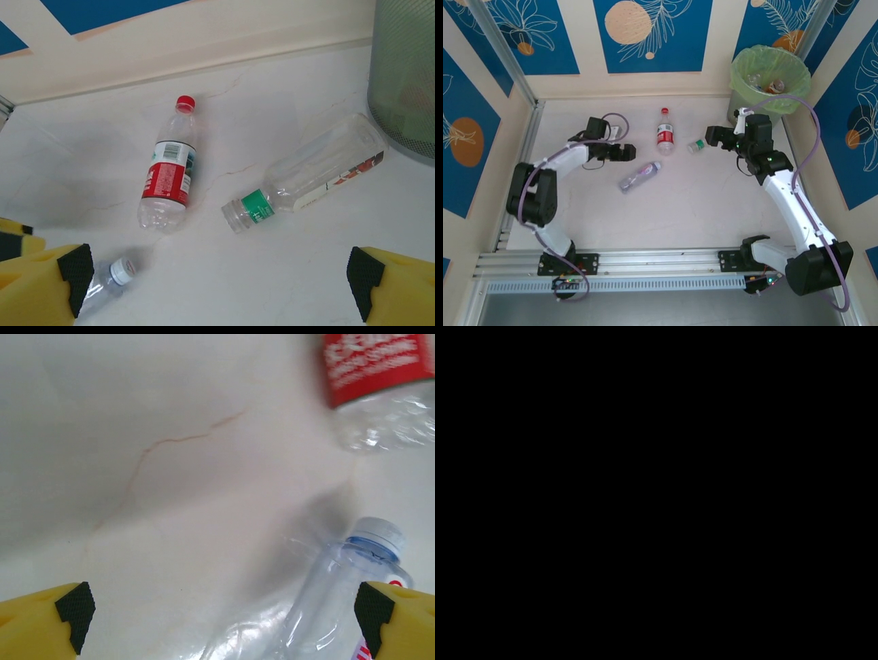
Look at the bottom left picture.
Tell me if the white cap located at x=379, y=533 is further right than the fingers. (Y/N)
Y

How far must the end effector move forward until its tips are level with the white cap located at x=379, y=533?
79 mm

